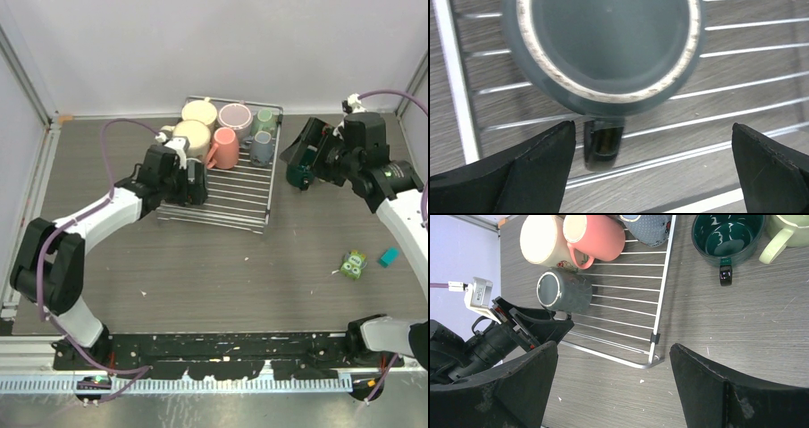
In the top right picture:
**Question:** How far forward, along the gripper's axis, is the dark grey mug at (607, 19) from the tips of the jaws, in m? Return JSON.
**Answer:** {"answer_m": 0.009}

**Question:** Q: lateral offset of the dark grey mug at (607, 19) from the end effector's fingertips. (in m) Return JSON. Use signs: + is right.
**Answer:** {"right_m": -0.017}

